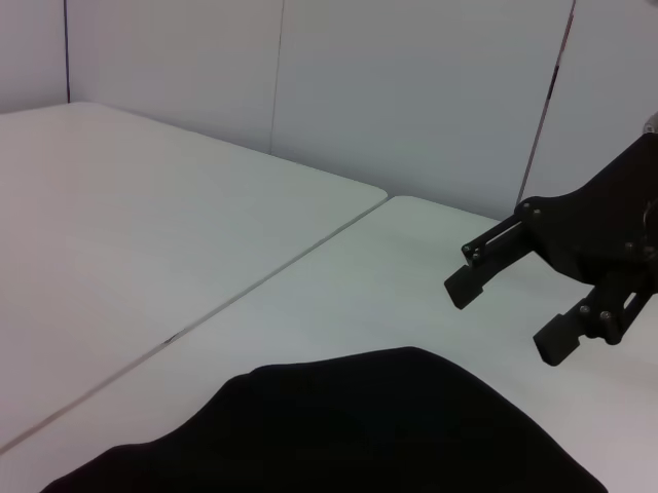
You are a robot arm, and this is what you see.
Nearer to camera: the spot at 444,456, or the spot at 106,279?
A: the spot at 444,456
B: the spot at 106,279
A

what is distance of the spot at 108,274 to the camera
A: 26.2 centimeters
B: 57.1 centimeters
B

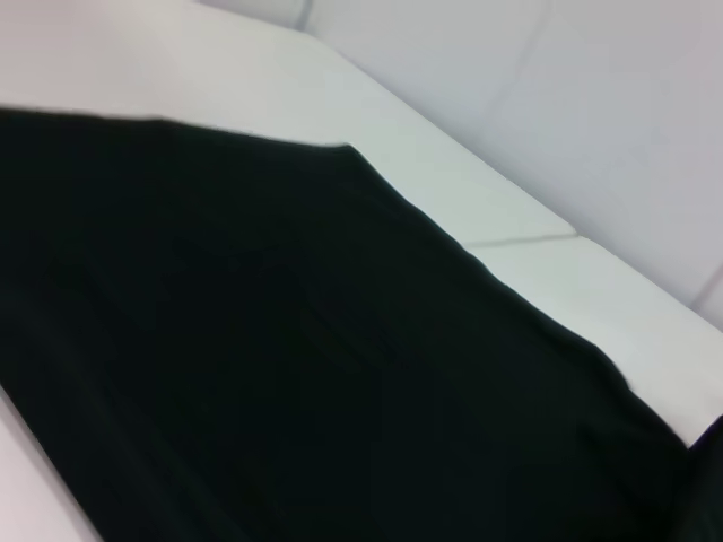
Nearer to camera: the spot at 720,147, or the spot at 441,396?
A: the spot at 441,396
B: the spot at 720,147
A

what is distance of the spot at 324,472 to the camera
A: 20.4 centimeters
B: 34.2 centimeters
B

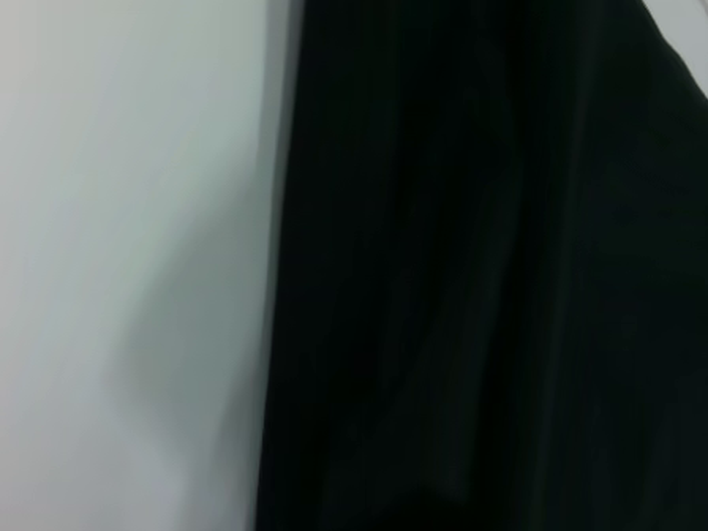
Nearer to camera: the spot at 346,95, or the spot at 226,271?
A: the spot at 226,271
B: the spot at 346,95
A

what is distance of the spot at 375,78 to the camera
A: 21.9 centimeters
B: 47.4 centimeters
A

